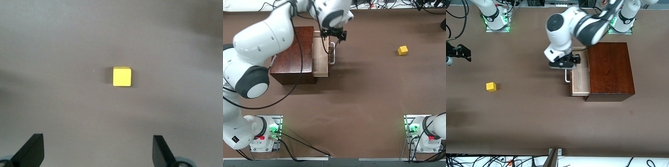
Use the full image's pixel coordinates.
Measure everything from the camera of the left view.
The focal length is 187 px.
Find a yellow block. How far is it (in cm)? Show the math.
Location: (122, 76)
Edges: (122, 66), (122, 86)
Span in pixels = 86 − 66 = 20 px
Actual span ≈ 5.5 cm
Depth = focal length × actual span ÷ span in pixels = 187 × 5.5 ÷ 20 = 51.4 cm
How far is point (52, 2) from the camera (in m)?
0.55
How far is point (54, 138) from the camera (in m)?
0.60
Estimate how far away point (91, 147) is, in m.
0.60
